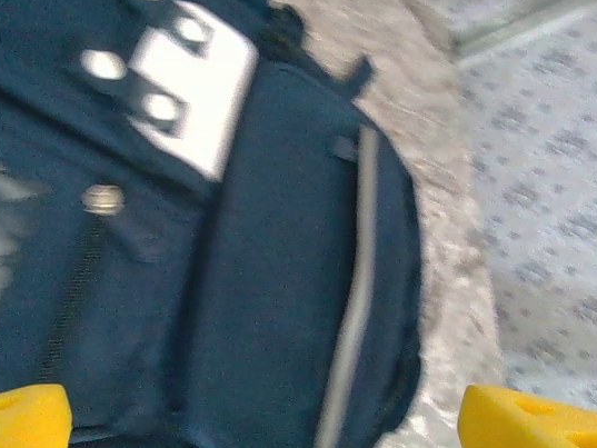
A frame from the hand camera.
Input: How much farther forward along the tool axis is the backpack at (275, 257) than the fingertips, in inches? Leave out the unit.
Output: 6.2
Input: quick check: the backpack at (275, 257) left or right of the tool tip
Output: right
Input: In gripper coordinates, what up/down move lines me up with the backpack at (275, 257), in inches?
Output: 1.8 down
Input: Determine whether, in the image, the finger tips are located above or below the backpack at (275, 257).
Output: below
